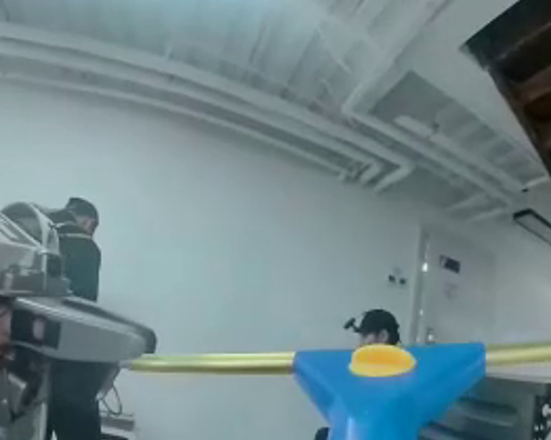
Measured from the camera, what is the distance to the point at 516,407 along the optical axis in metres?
0.487

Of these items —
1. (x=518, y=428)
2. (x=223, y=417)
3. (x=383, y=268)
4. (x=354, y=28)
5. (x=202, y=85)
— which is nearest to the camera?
(x=518, y=428)

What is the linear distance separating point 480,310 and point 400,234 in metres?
1.185

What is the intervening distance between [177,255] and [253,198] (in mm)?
645

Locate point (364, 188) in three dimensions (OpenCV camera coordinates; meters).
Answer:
(0.732, -0.281, 2.617)

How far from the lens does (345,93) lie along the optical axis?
2212 mm

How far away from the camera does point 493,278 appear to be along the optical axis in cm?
273.7

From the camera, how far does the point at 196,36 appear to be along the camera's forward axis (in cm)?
209.1

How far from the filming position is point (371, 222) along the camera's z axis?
253.5 centimetres

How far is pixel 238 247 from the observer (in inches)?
86.08

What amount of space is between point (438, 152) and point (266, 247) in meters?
1.398

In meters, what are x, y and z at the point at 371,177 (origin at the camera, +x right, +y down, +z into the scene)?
(0.767, -0.365, 2.558)

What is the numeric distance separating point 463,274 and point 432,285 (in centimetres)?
45.3

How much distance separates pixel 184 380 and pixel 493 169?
8.527 feet

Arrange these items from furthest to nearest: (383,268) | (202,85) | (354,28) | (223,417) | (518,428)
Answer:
(383,268) > (202,85) > (223,417) > (354,28) > (518,428)

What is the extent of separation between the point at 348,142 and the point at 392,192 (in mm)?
737

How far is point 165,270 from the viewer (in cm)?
201.8

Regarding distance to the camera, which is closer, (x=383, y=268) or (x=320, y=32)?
(x=320, y=32)

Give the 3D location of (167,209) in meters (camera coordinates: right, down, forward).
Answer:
(-0.704, -0.078, 2.145)

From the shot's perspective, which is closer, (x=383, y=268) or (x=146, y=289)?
(x=146, y=289)

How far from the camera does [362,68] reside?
1985mm

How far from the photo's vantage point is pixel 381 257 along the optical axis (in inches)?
96.74

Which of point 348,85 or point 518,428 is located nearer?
point 518,428
